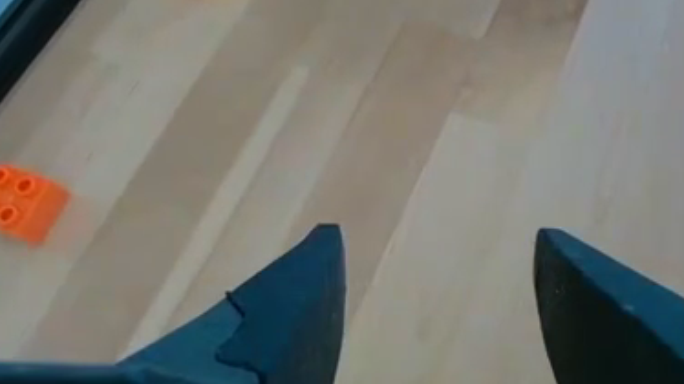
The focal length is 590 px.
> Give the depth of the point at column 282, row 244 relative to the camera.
Roughly 30.7 cm.
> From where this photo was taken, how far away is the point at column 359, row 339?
I'd estimate 28.6 cm.
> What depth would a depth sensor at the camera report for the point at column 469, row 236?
Somewhere near 29.6 cm.
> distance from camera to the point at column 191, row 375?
It's 5.9 cm away.
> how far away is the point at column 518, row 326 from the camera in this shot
It's about 27.8 cm away.
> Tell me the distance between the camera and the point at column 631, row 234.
28.5 cm, roughly.
